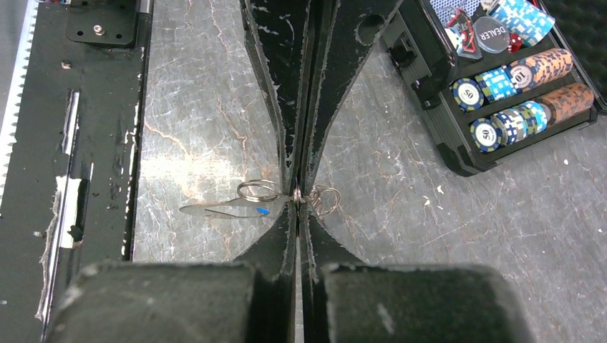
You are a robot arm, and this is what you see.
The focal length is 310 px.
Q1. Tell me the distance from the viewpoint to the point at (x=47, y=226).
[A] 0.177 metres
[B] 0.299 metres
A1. B

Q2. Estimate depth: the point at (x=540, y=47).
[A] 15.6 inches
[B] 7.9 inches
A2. A

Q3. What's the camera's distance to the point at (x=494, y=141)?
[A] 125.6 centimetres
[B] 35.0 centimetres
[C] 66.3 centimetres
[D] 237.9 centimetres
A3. B

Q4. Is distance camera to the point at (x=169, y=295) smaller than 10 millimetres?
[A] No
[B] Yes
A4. A

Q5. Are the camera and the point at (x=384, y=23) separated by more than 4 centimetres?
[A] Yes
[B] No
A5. A

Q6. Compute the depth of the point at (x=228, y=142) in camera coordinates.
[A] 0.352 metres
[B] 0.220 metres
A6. A

